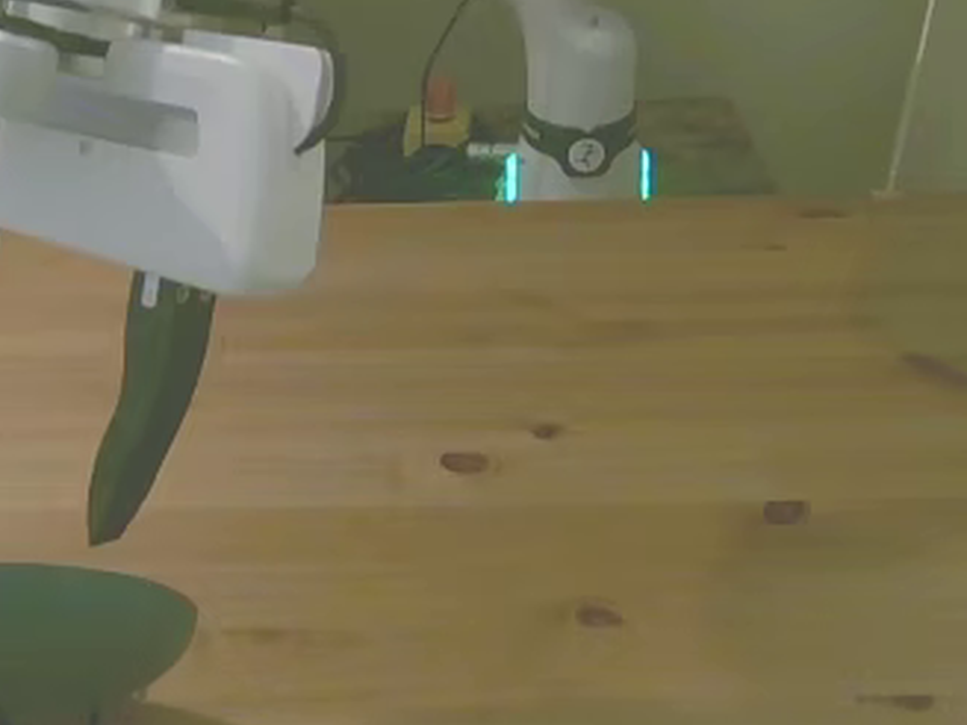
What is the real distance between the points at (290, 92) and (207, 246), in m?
0.054
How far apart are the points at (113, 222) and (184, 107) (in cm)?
4.5
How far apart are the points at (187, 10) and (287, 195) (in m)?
0.073
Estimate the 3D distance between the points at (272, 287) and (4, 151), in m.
0.113
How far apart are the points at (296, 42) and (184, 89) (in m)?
0.038
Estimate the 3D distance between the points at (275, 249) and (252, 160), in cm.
2.9
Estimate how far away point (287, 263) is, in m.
0.359
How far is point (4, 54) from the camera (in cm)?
39.6
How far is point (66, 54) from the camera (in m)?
0.369
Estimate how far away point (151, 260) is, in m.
0.363
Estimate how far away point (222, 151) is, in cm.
34.6
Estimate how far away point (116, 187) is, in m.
0.369
